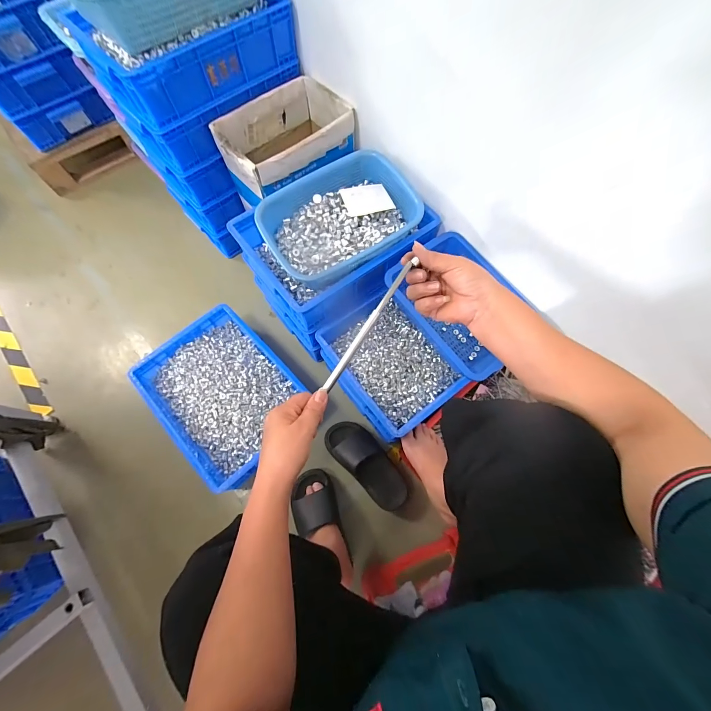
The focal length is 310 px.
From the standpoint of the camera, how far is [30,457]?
0.719 meters

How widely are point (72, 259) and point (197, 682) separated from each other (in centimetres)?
126.2

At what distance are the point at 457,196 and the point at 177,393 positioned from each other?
0.849m

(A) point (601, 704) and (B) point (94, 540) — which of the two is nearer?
(A) point (601, 704)

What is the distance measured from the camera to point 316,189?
748 mm

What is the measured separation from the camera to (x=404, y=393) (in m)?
0.719

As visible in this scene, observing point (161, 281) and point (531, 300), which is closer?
point (531, 300)

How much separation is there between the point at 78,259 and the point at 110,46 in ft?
2.147

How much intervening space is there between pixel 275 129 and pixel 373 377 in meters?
0.718

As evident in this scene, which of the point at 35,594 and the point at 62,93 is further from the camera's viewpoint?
the point at 62,93

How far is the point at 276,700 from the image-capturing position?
271mm

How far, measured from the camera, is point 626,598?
201mm

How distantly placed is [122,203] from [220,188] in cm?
71.7

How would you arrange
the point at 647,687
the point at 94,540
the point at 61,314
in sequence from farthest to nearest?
the point at 61,314, the point at 94,540, the point at 647,687

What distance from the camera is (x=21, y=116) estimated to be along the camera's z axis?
97.7cm

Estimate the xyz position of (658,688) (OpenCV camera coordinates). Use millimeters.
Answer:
(150, 164, 153)

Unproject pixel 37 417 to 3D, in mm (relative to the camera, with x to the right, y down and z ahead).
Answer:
(-826, 160, 806)

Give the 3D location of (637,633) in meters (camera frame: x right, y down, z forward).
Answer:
(0.163, 0.161, 0.179)

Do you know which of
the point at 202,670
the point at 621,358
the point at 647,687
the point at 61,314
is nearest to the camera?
the point at 647,687

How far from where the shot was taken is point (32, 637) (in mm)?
573

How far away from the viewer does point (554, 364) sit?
334mm

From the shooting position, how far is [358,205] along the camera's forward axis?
0.741 meters

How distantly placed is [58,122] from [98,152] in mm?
147
